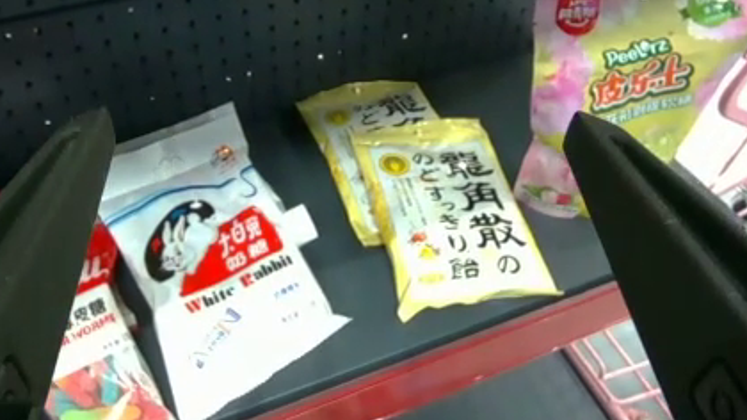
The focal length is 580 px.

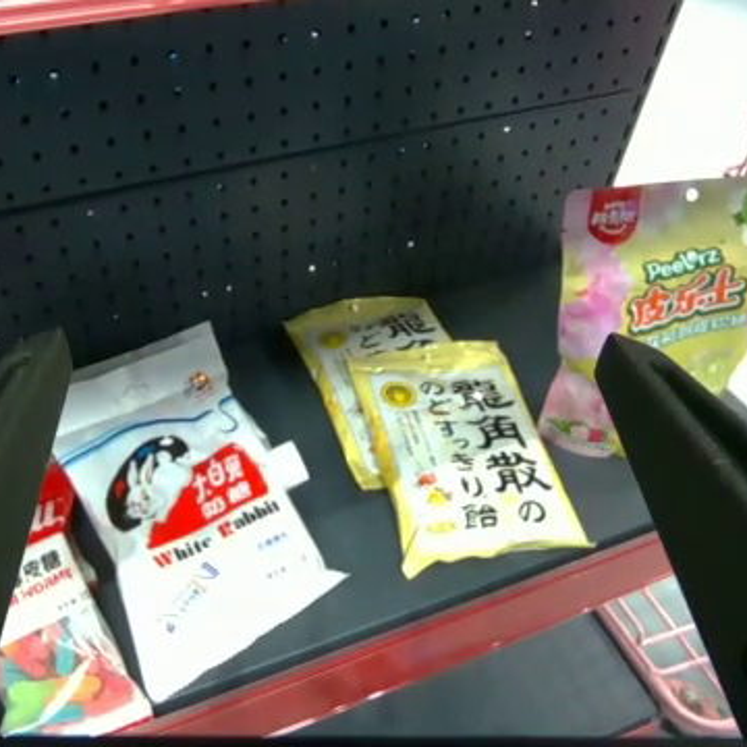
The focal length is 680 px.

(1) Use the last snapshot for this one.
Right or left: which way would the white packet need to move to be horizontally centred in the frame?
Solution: right
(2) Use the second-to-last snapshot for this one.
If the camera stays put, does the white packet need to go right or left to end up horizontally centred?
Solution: right
